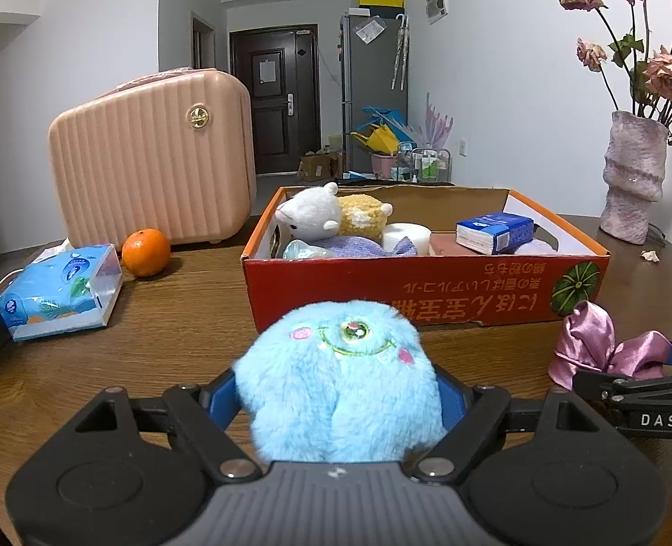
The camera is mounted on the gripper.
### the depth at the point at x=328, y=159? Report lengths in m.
Approximately 4.098 m.

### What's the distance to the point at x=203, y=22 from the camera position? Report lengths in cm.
Around 273.5 cm.

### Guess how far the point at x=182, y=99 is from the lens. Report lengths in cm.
It's 34.7 cm away.

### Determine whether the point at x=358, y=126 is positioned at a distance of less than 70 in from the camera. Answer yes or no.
No

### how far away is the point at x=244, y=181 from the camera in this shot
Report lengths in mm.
Maybe 437 mm.

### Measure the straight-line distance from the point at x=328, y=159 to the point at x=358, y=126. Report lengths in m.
That's roughly 1.393 m.

